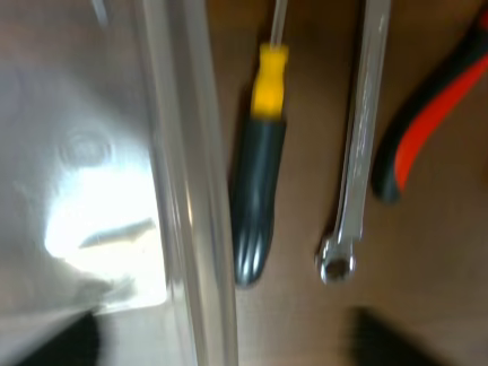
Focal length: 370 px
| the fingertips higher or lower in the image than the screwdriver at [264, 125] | lower |
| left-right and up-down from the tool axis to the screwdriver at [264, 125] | right by 1.5 cm; up by 4.0 cm |
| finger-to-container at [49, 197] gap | 9.7 cm |
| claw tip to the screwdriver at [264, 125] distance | 7.8 cm |
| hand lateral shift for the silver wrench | right by 5.4 cm |
